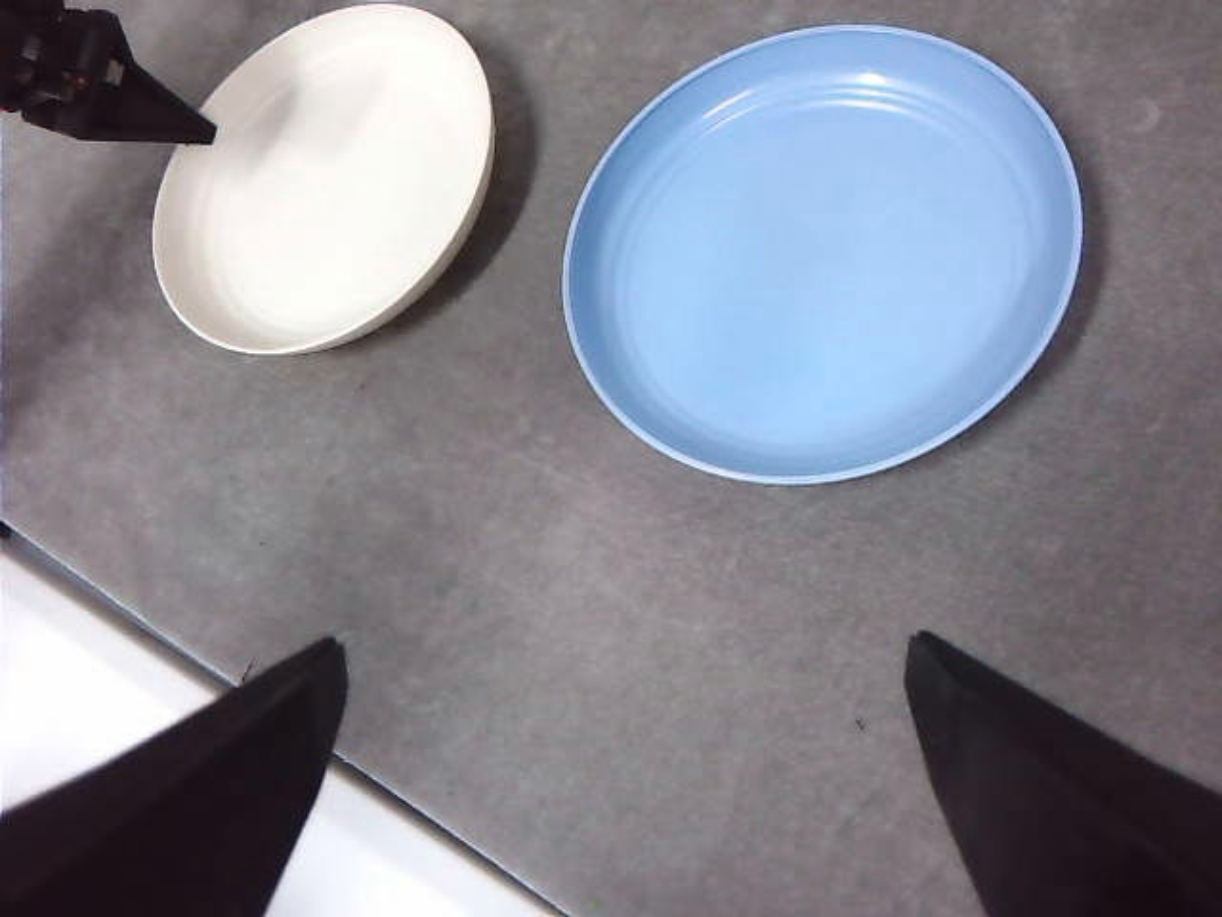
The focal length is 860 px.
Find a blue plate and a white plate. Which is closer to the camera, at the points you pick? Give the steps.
Blue plate: at (821, 256), depth ≈ 36.0 cm
White plate: at (333, 199), depth ≈ 45.8 cm
Depths: 36.0 < 45.8
Closer to the camera: blue plate
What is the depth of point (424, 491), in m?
0.39
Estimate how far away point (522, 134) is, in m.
0.43
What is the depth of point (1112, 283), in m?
0.32
